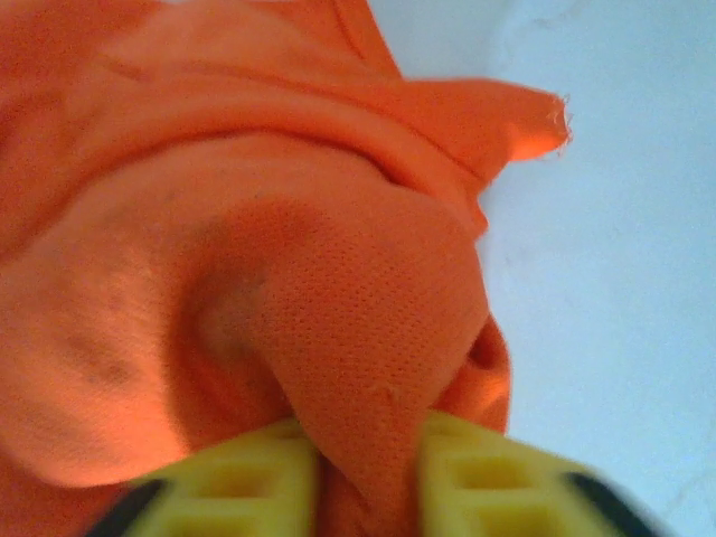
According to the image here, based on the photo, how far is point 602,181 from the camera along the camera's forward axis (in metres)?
0.230

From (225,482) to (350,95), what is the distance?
156 millimetres

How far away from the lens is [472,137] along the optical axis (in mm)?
195

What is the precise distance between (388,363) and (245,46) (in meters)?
0.161

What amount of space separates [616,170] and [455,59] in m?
0.104

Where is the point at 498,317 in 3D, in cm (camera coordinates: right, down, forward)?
(6.4, 2.3, 20.3)

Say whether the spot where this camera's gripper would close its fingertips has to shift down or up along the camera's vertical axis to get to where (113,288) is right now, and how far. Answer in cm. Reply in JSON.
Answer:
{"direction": "up", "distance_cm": 3.1}

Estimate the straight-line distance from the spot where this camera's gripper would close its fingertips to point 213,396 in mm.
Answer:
34

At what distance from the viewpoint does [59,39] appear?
0.579 feet

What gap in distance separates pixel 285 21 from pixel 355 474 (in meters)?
0.194

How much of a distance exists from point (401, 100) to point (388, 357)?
146mm

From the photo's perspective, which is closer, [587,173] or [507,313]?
[507,313]

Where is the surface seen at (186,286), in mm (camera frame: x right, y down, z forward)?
(-36, 4, 91)

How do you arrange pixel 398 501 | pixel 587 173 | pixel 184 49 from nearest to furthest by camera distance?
pixel 398 501
pixel 184 49
pixel 587 173

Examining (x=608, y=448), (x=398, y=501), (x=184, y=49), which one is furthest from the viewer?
(x=608, y=448)

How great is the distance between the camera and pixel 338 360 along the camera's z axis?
0.233 ft

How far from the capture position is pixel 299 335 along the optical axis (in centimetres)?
7.2

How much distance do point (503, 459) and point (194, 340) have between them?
0.065 meters

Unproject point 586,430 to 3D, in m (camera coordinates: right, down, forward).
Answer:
(0.104, 0.074, 0.199)

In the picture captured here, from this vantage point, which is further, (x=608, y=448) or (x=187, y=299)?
(x=608, y=448)

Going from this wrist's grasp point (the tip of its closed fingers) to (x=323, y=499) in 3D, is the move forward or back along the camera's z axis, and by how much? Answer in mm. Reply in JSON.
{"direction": "back", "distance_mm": 21}

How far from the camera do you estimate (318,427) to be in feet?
0.231

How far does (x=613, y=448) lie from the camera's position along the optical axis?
20.0 cm

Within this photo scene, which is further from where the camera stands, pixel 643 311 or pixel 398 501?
pixel 643 311

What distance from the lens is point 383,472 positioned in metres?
0.066

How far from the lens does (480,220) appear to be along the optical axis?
0.679 ft

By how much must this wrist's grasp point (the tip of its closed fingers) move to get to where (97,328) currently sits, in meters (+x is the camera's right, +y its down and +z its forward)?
(-0.059, -0.022, 0.002)
